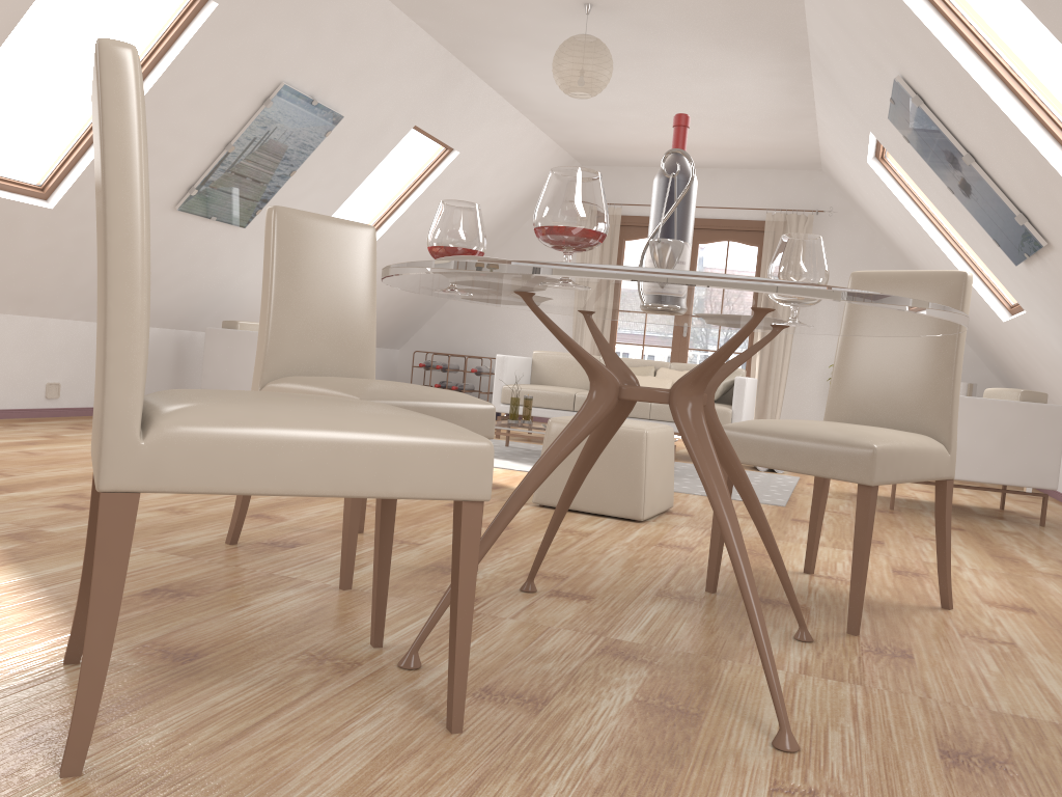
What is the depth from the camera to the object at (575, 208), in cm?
163.5
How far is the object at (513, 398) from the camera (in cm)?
607.1
